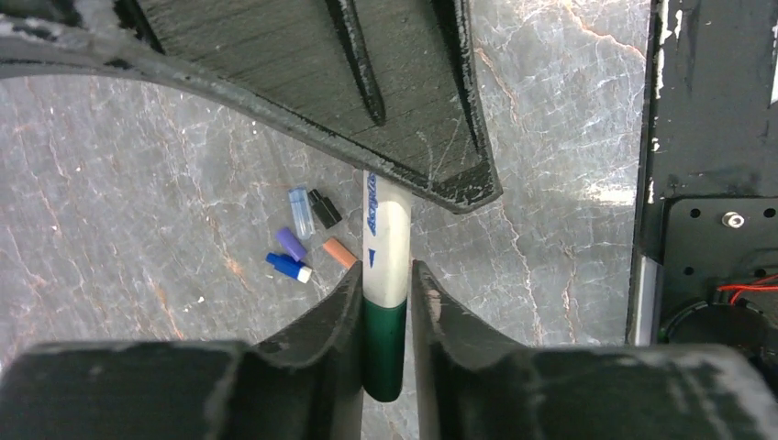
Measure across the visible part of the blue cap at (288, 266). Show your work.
Actual size: about 4.3 cm
Endpoints: (266, 255), (309, 276)
Size in pixels = sqrt((309 - 266)^2 + (276 - 255)^2) = 48 px
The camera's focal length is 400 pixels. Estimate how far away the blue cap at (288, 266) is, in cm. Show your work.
Distance = focal length * actual size / size in pixels = 400 * 4.3 / 48 = 35.8 cm
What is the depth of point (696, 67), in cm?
24.4
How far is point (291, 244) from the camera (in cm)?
33.8
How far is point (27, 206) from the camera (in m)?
0.42
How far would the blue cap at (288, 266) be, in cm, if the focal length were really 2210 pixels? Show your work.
Distance = focal length * actual size / size in pixels = 2210 * 4.3 / 48 = 198.0 cm
